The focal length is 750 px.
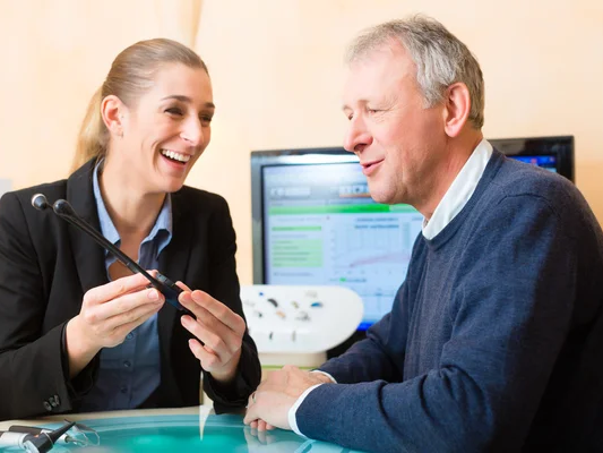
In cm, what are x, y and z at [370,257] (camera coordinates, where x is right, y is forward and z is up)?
(21, 231, -10)

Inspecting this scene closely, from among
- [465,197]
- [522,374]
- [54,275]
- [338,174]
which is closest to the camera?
[522,374]

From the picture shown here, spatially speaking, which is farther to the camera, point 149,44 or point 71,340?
point 149,44

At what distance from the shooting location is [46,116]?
2.86 metres

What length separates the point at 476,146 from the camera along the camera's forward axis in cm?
125

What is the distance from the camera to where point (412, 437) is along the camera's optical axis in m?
0.95

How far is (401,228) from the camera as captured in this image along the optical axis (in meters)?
2.29

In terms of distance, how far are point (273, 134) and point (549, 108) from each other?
2.98ft

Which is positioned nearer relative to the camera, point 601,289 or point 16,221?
point 601,289

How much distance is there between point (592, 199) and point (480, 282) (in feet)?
4.66

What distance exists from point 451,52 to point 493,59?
3.83 ft

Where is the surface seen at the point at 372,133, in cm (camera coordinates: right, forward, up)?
(12, 128, 16)

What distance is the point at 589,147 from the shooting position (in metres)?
2.23

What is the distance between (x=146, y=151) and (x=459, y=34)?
126 centimetres

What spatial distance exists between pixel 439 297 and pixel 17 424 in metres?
0.70

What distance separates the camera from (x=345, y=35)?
2.50m

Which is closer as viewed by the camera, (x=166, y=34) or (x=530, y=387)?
(x=530, y=387)

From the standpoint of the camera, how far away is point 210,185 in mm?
2673

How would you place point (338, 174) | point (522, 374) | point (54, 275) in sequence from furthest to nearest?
point (338, 174) → point (54, 275) → point (522, 374)

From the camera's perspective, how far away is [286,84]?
2.57 metres

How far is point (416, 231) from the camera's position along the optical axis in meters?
2.28

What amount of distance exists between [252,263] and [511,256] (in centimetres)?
150

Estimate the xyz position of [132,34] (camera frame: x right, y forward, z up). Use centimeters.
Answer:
(-62, 276, 70)
